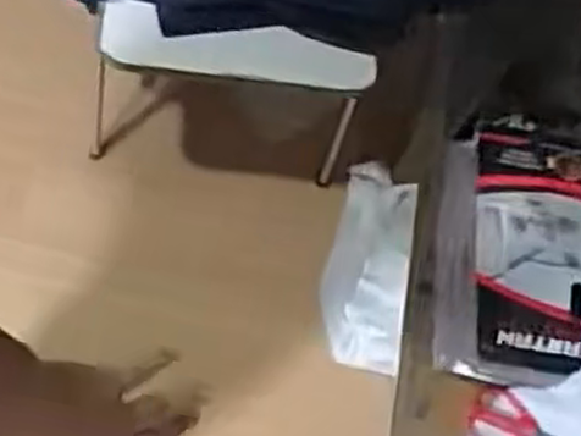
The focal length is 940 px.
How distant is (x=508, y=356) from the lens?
118.7 centimetres

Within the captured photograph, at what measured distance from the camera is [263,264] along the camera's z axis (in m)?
1.680

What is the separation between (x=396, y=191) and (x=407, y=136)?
0.327ft

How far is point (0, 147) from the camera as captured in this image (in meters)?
1.612

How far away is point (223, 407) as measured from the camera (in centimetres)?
158.4

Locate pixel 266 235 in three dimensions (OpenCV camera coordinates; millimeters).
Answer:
(-45, 30, 1693)

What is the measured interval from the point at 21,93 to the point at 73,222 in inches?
10.28

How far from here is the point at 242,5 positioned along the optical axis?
1.370 meters

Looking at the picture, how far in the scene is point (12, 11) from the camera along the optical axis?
186.7 centimetres

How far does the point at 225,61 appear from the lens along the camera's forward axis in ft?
4.171

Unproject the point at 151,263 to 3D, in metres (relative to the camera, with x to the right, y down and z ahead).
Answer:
(-0.249, 0.080, 1.660)

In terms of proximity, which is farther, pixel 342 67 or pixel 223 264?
pixel 223 264

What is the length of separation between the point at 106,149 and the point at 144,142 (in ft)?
0.233

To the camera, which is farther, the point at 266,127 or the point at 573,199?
the point at 266,127

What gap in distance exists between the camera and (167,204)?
66.51 inches

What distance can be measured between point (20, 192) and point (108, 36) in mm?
430

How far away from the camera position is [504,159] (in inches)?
50.60

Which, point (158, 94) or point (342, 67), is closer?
point (342, 67)

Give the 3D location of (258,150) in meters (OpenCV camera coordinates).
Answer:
(-0.061, -0.124, 1.712)

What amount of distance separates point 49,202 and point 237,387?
45.8 cm

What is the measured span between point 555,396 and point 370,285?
1.494 ft
